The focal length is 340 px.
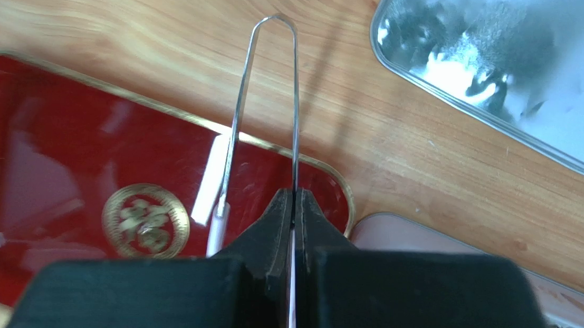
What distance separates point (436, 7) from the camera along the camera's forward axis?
17.9cm

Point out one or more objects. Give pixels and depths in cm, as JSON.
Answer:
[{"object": "red tray", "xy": [30, 161], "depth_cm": 22.4}]

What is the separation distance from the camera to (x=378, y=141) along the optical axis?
197 mm

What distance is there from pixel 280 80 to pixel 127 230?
0.463 ft

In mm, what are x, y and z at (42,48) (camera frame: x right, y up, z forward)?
(-157, 73, 211)

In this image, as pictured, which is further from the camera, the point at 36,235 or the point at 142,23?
the point at 36,235

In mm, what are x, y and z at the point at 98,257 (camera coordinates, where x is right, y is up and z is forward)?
(-132, -64, 231)

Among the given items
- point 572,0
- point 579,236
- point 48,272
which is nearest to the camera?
point 48,272

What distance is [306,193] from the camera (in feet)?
0.45

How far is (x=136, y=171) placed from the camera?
21.6cm

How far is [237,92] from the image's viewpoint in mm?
202

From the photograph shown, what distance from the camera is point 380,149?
198 mm

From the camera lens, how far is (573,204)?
191 millimetres

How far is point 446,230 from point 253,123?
132 mm

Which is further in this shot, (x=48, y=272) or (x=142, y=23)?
(x=142, y=23)

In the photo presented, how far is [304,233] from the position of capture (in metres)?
0.10

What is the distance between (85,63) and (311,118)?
0.475ft

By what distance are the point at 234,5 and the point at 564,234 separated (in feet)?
0.76
